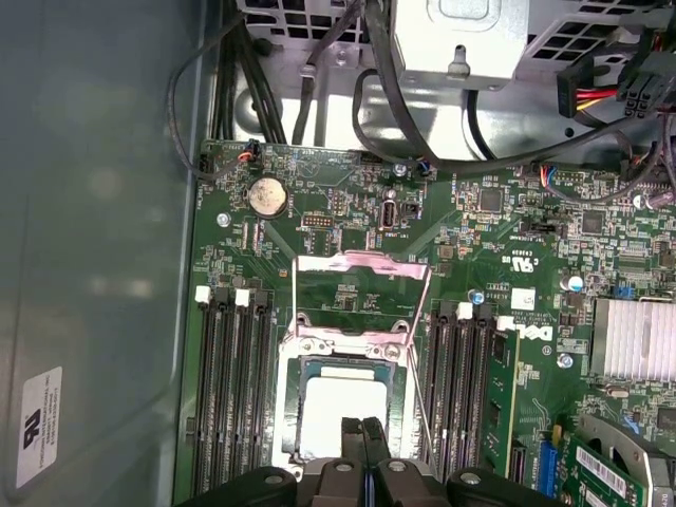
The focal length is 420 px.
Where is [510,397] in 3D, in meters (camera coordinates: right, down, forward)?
(0.083, 0.067, 0.199)

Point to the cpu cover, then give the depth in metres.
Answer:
(361,260), 0.227 metres

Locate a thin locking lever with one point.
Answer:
(420, 396)

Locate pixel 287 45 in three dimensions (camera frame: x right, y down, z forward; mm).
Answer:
(-30, -125, 245)

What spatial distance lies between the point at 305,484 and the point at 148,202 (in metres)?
0.132

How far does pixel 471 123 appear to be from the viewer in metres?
0.237

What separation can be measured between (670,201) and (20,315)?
29.7 centimetres

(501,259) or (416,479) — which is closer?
(416,479)

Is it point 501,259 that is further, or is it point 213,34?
point 501,259

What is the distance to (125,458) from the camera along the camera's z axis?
17.7 cm

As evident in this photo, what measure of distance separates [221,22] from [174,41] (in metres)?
0.051

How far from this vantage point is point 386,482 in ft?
0.340

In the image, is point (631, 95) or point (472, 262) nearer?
point (631, 95)

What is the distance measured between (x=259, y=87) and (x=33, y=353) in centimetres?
18.0

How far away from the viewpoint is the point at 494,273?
0.231 metres

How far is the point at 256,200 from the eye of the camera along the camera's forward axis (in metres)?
0.225

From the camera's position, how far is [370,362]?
226 millimetres

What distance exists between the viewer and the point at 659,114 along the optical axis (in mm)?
226

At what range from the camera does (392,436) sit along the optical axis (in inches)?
9.01
